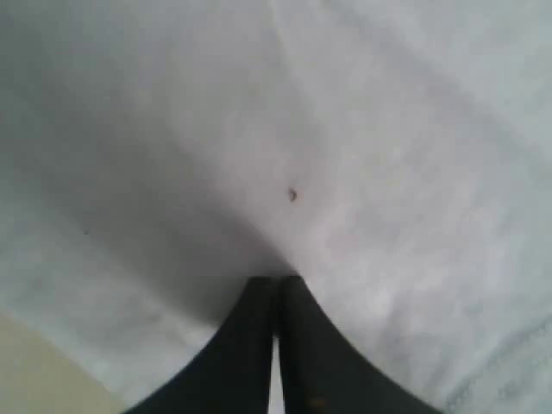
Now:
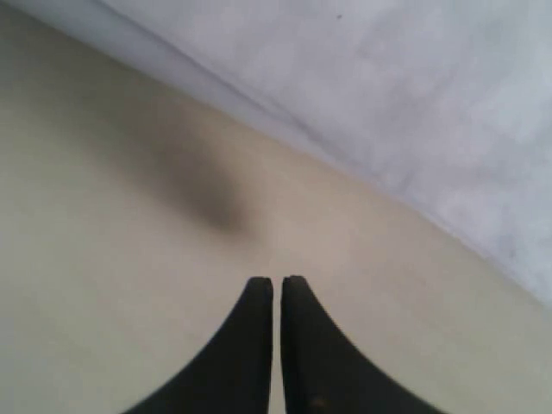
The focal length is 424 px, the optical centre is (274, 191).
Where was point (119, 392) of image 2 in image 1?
out of view
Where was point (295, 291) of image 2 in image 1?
on the gripper
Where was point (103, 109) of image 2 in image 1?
out of view
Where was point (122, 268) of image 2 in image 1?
out of view
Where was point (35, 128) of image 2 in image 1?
out of view
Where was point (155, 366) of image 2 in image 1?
out of view
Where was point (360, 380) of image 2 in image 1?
on the gripper
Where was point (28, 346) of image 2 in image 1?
out of view
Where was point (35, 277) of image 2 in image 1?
out of view
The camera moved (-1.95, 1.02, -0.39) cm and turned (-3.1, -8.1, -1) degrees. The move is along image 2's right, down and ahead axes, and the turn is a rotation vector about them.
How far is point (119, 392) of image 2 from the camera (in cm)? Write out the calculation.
Match in image 1: out of view, so can't triangulate
Depth by eye: about 18.9 cm
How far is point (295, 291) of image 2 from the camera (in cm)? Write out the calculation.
Match in image 1: it moves with the camera, so can't triangulate
Depth by eye: about 10.5 cm
